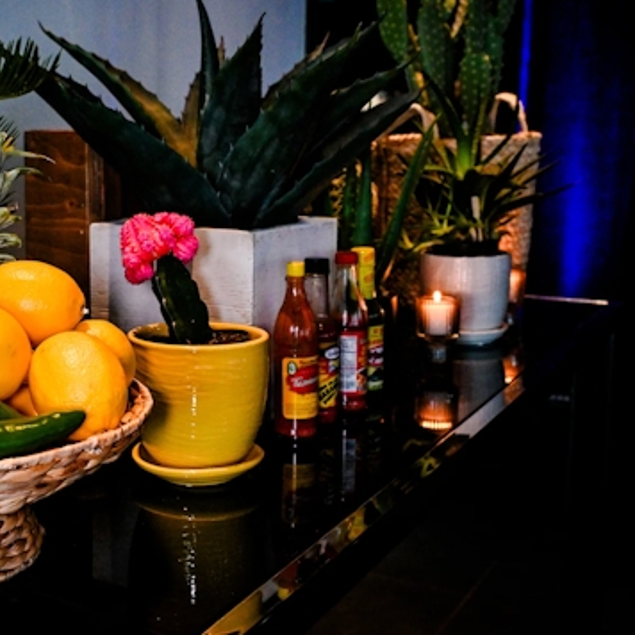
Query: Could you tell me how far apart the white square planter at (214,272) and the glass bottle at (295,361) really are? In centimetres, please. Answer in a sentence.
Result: The actual distance between the white square planter at (214,272) and the glass bottle at (295,361) is close to 14.2 centimetres.
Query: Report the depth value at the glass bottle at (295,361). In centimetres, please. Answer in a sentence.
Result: In this image, the depth of the glass bottle at (295,361) is roughly 131.7 centimetres.
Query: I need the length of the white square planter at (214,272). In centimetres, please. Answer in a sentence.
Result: The object referred to as the white square planter at (214,272) is roughly 23.0 centimetres long.
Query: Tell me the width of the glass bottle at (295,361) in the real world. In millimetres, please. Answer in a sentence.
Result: Side to side, the width of the glass bottle at (295,361) is about 39 millimetres.
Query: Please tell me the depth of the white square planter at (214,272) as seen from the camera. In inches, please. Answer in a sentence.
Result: The white square planter at (214,272) lies at roughly 55.8 inches from the camera.
